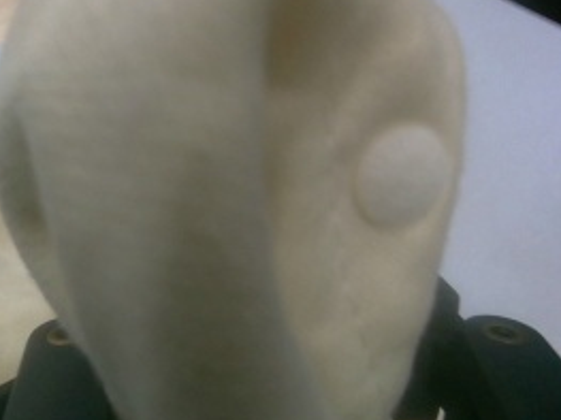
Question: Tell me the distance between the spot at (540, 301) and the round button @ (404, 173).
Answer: approximately 19.8cm

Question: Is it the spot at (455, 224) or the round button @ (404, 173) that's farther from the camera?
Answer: the spot at (455, 224)

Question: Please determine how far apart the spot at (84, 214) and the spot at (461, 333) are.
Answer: approximately 6.1cm

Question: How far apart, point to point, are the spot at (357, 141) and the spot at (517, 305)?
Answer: approximately 19.3cm

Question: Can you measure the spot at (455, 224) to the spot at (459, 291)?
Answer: approximately 4.0cm

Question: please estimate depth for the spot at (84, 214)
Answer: approximately 4.6cm

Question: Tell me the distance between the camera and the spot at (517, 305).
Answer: approximately 21.9cm

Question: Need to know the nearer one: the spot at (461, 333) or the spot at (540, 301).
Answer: the spot at (461, 333)

